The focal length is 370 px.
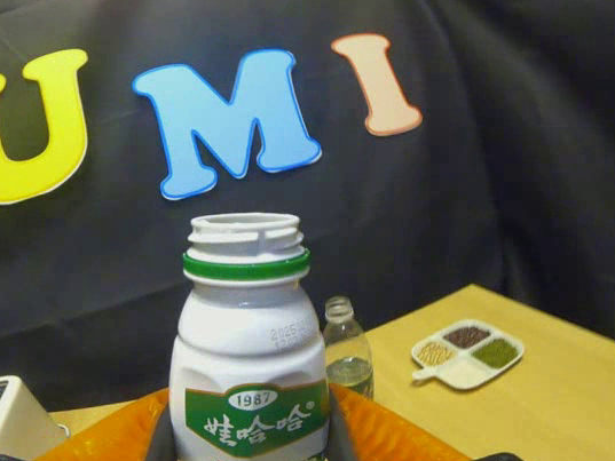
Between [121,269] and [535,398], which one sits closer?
[535,398]

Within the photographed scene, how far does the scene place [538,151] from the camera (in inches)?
29.90

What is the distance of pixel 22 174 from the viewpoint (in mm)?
522

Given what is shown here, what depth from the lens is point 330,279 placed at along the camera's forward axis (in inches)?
31.32

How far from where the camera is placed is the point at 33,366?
54.9 centimetres

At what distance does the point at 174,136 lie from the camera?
0.640m

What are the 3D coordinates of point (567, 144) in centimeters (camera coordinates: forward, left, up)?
(68.2, -59.8, 22.4)

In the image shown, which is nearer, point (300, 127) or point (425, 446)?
point (425, 446)

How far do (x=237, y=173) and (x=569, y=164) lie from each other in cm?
73.9

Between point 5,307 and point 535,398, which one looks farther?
point 5,307

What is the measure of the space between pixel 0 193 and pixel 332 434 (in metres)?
0.698

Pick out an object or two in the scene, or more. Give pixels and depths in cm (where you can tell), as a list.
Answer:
- white uncapped bottle [247, 376]: 9.6 cm
- small clear water bottle [347, 349]
- wooden table [580, 422]
- orange mat [402, 447]: 9.2 cm

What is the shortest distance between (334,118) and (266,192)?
0.243 m

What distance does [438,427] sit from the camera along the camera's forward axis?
375 millimetres

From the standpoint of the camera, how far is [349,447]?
0.306 ft

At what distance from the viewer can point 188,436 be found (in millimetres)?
101

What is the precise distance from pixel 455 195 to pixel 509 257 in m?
0.257

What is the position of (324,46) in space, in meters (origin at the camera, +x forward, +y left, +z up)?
(0.752, -0.052, 0.474)
